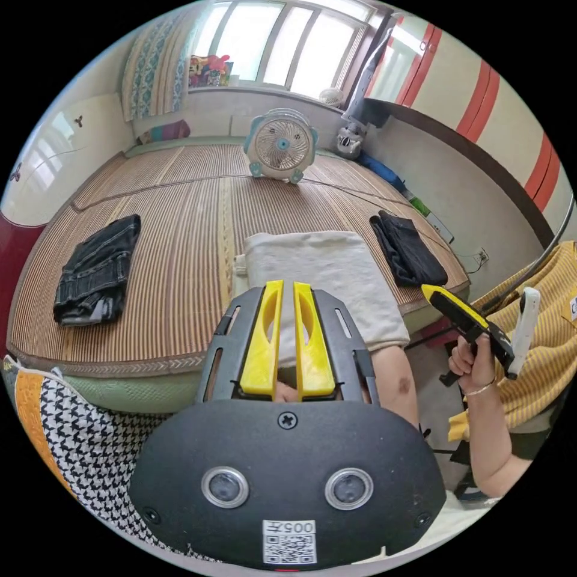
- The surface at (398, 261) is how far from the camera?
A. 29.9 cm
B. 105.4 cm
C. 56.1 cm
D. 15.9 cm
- C. 56.1 cm
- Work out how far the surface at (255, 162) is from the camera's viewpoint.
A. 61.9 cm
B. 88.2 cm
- A. 61.9 cm
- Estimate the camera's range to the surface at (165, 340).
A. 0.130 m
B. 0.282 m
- B. 0.282 m
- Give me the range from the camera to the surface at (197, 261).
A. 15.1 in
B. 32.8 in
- A. 15.1 in
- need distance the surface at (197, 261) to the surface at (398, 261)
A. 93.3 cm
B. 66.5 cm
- B. 66.5 cm
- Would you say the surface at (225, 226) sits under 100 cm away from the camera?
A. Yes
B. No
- A. Yes
